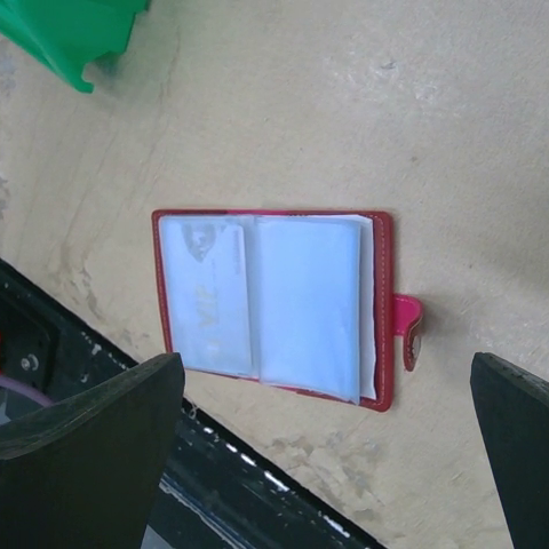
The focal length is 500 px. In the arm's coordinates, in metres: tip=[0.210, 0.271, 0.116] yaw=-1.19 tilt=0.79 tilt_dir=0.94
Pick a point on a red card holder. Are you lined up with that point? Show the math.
Red card holder: at (397, 309)
Where the gripper would land if it went straight down: (427, 303)
Error right in the image ≈ -0.016 m
Error up in the image ≈ -0.004 m
Image right, in the arm's axes = (cos(yaw), sin(yaw)) = (cos(-1.19), sin(-1.19)) = (0.372, -0.928)
Image up, in the arm's axes = (-sin(yaw), cos(yaw)) = (0.928, 0.372)
Move = error right × image right + error up × image up = -0.016 × (0.372, -0.928) + (-0.004) × (0.928, 0.372) = (-0.010, 0.013) m
Goal = tip + move = (0.210, 0.271) + (-0.010, 0.013) = (0.200, 0.284) m
Distance to move = √((-0.010)² + 0.013²) = 0.016 m
Lined up (within 0.02 m)? 0.016 < 0.02, so yes
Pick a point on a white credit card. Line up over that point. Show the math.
White credit card: at (201, 239)
Where the gripper would land if it went straight down: (427, 303)
Error right in the image ≈ -0.131 m
Error up in the image ≈ 0.026 m
Image right, in the arm's axes = (cos(yaw), sin(yaw)) = (cos(-1.19), sin(-1.19)) = (0.372, -0.928)
Image up, in the arm's axes = (-sin(yaw), cos(yaw)) = (0.928, 0.372)
Move = error right × image right + error up × image up = -0.131 × (0.372, -0.928) + 0.026 × (0.928, 0.372) = (-0.025, 0.131) m
Goal = tip + move = (0.210, 0.271) + (-0.025, 0.131) = (0.185, 0.402) m
Distance to move = √((-0.025)² + 0.131²) = 0.133 m
Already lined up (within 0.02 m)? 0.133 ≥ 0.02, so no
